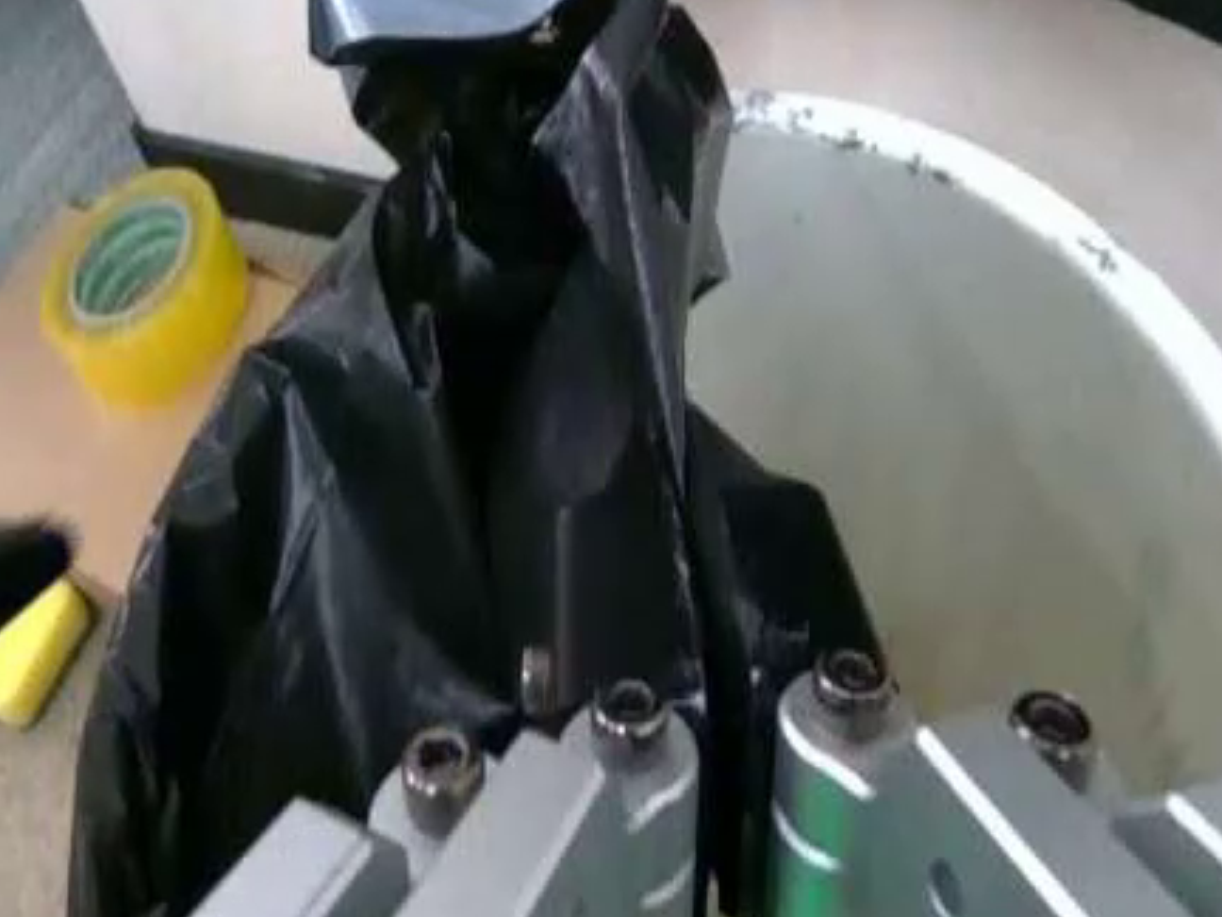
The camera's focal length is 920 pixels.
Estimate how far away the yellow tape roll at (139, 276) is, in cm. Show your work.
True size ≈ 13.4 cm
Edge pixels: (90, 212), (209, 367)
Size in pixels = √((209 - 90)² + (367 - 212)²) = 195 px
Depth = focal length · true size / size in pixels = 920 · 13.4 / 195 = 63.2 cm
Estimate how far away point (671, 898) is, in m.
0.090
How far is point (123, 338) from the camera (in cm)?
56.7
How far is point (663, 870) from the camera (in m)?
0.088
